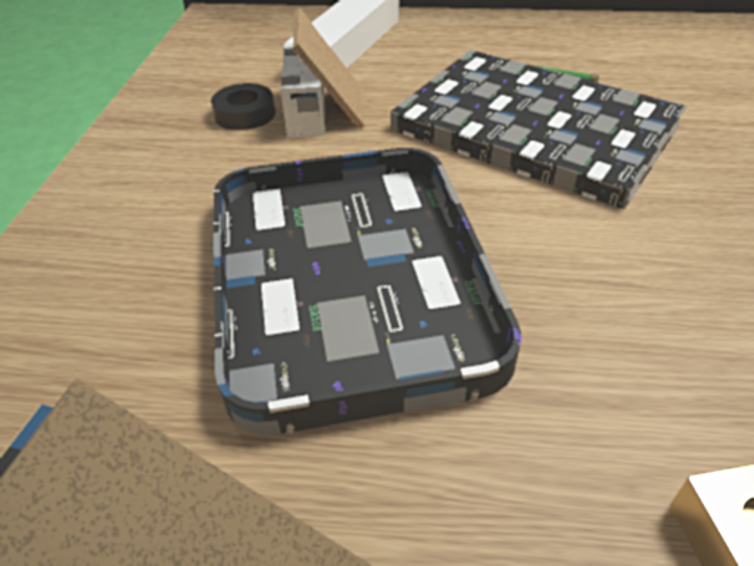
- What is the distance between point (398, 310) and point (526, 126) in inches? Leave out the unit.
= 10
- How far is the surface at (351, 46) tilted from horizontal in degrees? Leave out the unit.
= 90
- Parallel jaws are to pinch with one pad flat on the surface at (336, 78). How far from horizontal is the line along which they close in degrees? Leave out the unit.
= 33
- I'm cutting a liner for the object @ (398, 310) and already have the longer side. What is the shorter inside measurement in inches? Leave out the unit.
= 7
